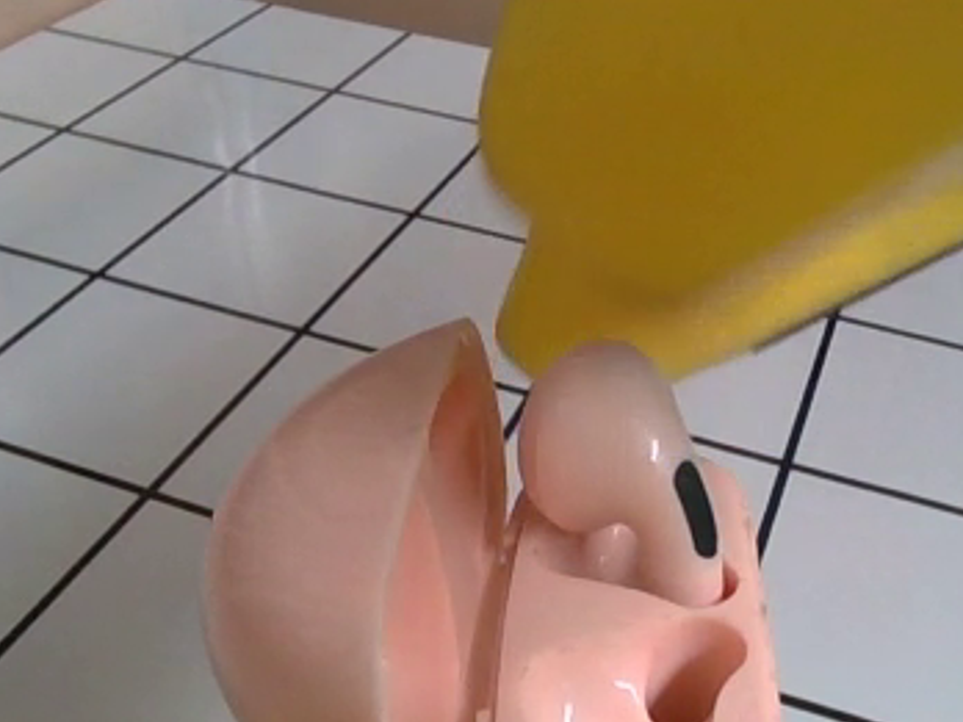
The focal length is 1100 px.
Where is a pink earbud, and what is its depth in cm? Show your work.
Position in the image: (607, 455)
Opposite edges: (570, 354), (649, 590)
Span in pixels = sqrt((649 - 570)^2 + (590 - 354)^2) = 249 px
Actual span ≈ 1.9 cm
Depth = focal length * actual span / span in pixels = 1100 * 1.9 / 249 = 8.4 cm
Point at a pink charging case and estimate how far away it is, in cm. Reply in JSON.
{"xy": [416, 651], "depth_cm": 7.1}
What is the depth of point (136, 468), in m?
0.379
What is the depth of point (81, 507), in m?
0.364
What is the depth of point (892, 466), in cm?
40.3
